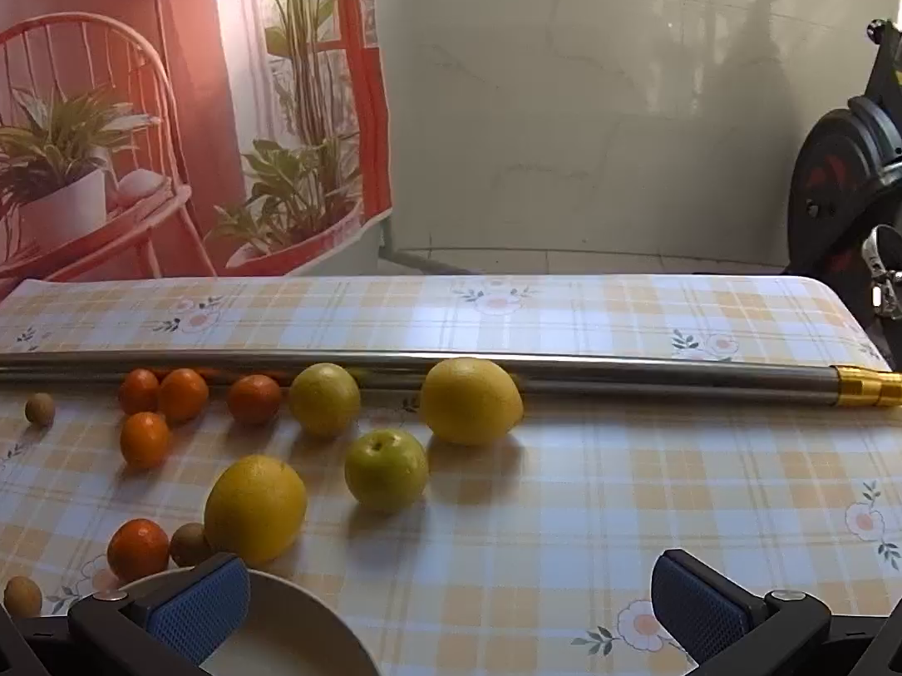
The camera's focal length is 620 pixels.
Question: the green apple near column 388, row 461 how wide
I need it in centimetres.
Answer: 4.6

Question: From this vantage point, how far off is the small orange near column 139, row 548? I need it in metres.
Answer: 0.309

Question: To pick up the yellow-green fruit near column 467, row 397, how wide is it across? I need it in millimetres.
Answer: 61

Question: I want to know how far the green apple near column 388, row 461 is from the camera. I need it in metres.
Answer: 0.338

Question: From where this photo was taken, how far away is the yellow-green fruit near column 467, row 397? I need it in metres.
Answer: 0.367

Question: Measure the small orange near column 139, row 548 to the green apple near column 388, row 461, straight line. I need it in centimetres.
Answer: 15.0

